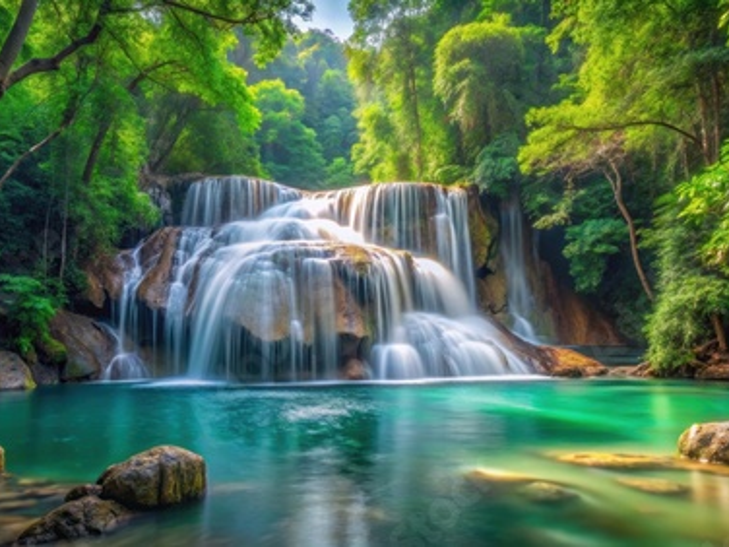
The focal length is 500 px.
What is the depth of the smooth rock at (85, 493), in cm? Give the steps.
Edge pixels: (65, 495), (101, 489)
Physical span ≈ 26.5 cm
Span in pixels = sqrt((101 - 65)^2 + (495 - 489)^2) = 36 px
Distance = focal length * physical span / span in pixels = 500 * 26.5 / 36 = 368.1 cm
